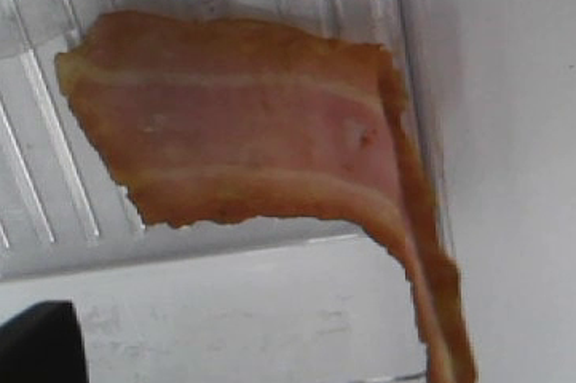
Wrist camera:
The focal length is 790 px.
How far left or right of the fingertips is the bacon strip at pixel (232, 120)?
0.030 m to the left
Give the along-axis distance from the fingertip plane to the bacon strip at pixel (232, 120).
0.057 m
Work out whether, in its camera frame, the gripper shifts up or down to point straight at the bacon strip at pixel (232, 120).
up
